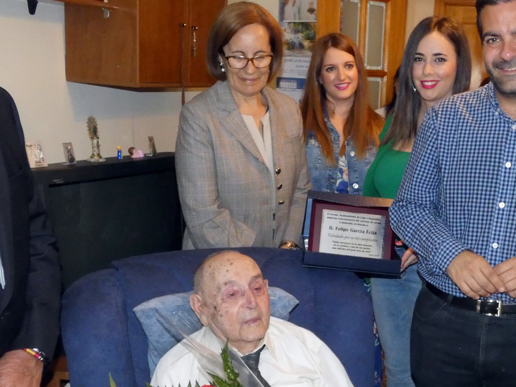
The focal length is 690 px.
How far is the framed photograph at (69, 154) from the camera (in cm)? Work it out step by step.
Opposite edges: (67, 142), (71, 164)
Actual span ≈ 7.8 cm
Apparent span = √((71 - 67)² + (164 - 142)²) = 22 px
Depth = focal length · actual span / apparent span = 690 · 7.8 / 22 = 244.6 cm
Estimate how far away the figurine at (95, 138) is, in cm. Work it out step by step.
Opposite edges: (90, 115), (96, 161)
Actual span ≈ 16.7 cm
Apparent span = √((96 - 90)² + (161 - 115)²) = 46 px
Depth = focal length · actual span / apparent span = 690 · 16.7 / 46 = 250.5 cm
